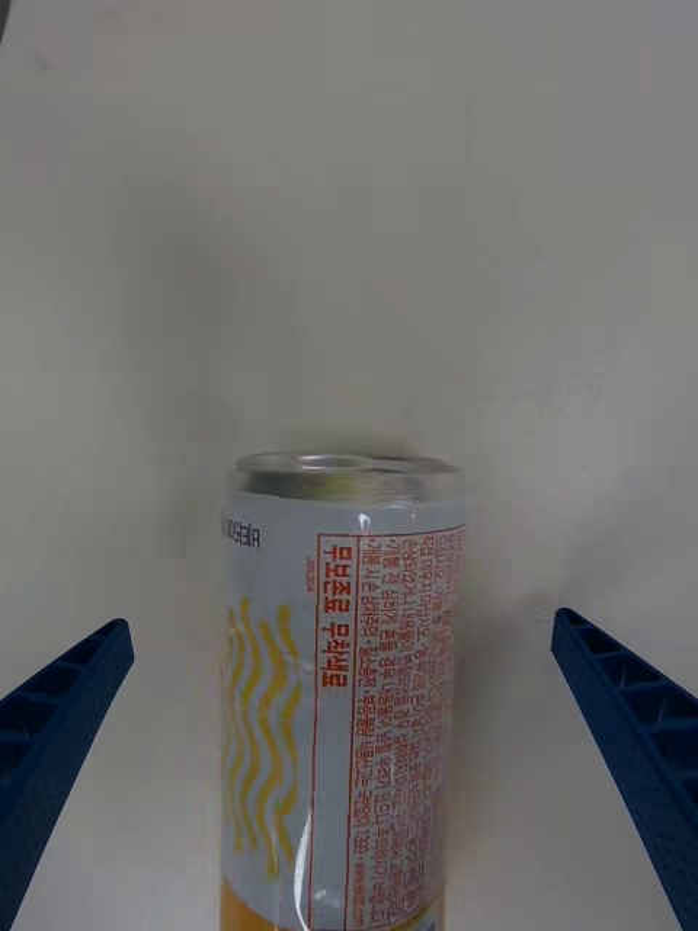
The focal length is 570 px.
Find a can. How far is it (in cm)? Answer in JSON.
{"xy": [338, 671], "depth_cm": 10.2}
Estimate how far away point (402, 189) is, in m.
0.141
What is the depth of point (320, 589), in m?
0.101
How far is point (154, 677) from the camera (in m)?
0.162
